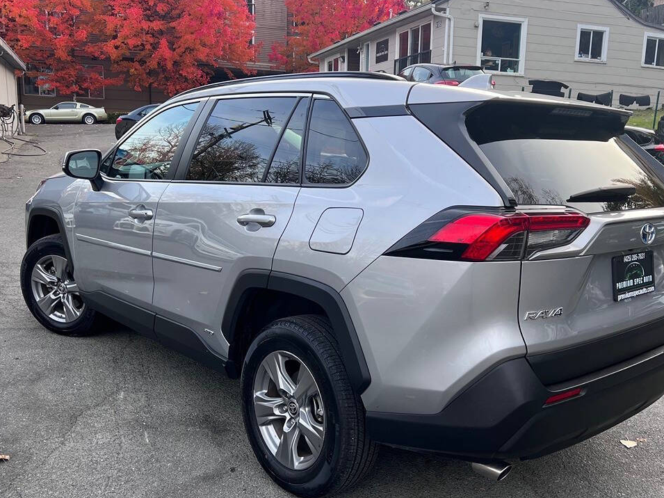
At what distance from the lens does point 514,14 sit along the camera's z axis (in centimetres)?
2454

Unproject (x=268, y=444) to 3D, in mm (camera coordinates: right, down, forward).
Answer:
(-304, 939, 3220)

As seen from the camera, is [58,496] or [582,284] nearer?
[582,284]

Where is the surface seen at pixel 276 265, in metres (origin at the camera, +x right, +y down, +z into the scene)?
(-0.25, 0.07, 3.06)

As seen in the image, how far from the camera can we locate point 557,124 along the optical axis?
9.55ft

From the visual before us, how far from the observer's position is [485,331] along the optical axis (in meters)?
2.39

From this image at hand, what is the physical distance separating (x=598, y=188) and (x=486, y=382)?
1.01m

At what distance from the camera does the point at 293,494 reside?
3.07 meters

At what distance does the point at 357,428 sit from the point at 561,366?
2.83 ft

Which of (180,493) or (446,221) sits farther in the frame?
(180,493)

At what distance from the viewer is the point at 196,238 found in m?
3.58

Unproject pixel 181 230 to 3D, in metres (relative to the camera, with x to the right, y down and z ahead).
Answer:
(-0.82, -0.10, 3.71)

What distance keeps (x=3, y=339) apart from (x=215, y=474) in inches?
108

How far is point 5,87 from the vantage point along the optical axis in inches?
1098

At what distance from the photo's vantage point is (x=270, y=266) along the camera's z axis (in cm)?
308

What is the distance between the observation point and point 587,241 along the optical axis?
8.25ft

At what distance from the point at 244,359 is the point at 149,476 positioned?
2.35 ft

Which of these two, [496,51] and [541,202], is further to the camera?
[496,51]

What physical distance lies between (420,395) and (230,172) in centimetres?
168

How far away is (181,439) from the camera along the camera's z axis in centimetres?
367

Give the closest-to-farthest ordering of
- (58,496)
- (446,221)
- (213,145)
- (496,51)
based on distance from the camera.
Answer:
(446,221) → (58,496) → (213,145) → (496,51)

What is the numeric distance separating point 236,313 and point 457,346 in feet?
4.27

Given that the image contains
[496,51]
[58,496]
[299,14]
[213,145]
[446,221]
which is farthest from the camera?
[299,14]
